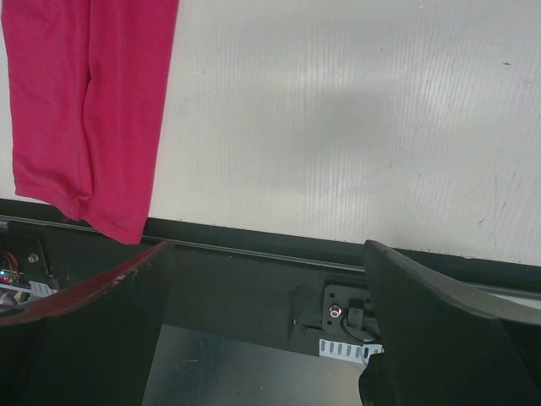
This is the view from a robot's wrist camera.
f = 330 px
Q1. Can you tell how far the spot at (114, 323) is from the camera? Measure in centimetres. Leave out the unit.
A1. 9.2

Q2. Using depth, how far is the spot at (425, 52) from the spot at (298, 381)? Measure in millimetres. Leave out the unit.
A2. 416

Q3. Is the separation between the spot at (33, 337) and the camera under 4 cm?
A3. Nope

